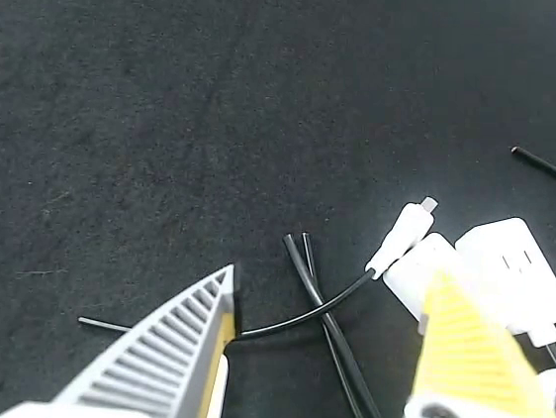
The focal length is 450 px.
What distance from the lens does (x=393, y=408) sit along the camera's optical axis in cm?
18.7

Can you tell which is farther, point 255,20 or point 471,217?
point 255,20

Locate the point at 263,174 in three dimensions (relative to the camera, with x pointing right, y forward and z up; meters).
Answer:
(-0.007, 0.231, 0.018)

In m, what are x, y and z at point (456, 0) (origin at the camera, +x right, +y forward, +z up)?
(0.131, 0.331, 0.153)

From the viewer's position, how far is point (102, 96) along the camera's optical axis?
238mm

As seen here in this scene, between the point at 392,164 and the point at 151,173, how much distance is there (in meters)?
0.128

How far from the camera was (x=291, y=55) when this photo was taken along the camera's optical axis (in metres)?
0.277

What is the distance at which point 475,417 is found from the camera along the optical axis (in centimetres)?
7.5

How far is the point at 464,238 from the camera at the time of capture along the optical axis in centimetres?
21.8

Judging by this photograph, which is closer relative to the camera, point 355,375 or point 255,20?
point 355,375

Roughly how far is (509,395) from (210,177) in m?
0.168

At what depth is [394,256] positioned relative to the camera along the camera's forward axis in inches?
7.89

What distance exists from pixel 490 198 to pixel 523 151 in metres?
0.044

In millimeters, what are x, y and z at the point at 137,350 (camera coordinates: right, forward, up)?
(-28, 90, -28)

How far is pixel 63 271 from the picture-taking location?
19.1cm

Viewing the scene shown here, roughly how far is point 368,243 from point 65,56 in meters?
0.193

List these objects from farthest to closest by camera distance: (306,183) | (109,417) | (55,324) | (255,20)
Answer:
1. (255,20)
2. (306,183)
3. (55,324)
4. (109,417)

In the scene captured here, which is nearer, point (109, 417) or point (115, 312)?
point (109, 417)

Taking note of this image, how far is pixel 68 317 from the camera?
0.601ft

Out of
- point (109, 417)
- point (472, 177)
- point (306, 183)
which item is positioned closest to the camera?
point (109, 417)

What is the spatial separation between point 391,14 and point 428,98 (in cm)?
7.6

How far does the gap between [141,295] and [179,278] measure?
0.67 inches

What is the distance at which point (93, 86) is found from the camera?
24.0 centimetres
